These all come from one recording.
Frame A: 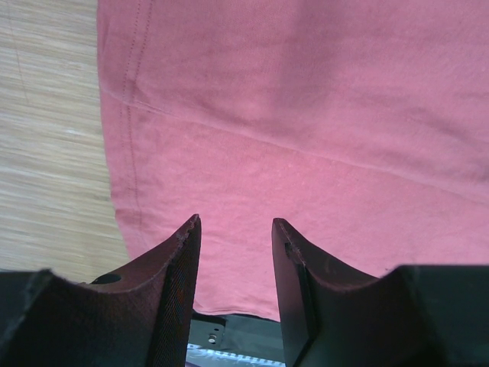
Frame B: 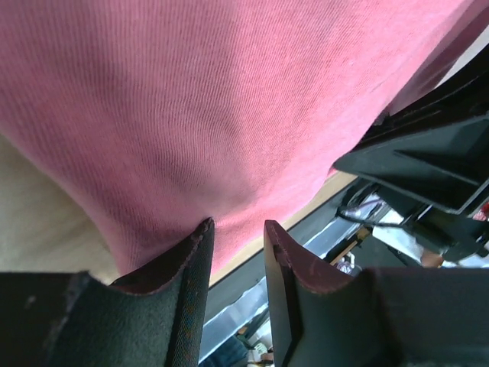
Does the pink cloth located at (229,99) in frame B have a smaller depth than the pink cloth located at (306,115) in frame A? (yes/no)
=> Yes
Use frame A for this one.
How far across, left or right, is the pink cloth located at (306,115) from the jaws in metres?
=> Right 0.043 m
